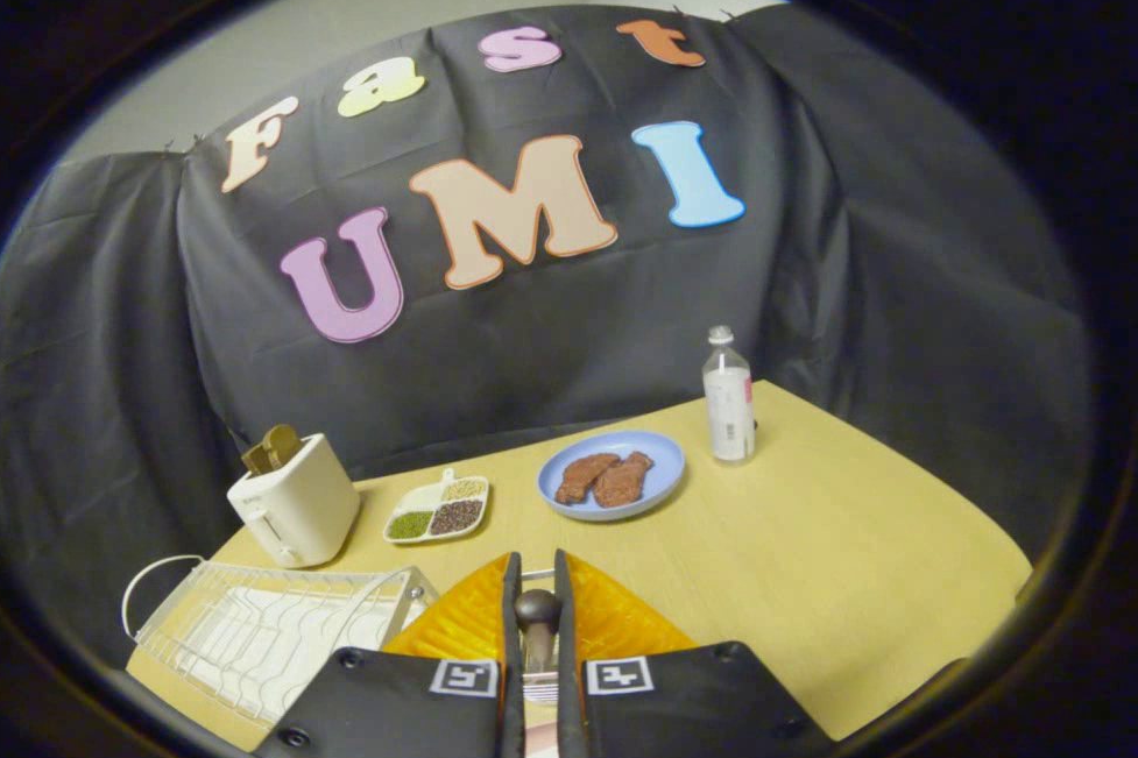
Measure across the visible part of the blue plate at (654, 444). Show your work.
Actual size: about 20.3 cm
Edge pixels: (540, 492), (684, 460)
Apparent size = sqrt((684 - 540)^2 + (492 - 460)^2) = 148 px
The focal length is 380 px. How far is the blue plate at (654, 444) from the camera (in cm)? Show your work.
Distance from the camera = focal length * actual size / apparent size = 380 * 20.3 / 148 = 52.1 cm
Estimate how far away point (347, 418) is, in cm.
87.2
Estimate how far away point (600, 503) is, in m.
0.450
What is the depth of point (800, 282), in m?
0.660
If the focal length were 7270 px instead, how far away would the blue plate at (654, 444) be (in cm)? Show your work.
Distance from the camera = focal length * actual size / apparent size = 7270 * 20.3 / 148 = 997.2 cm
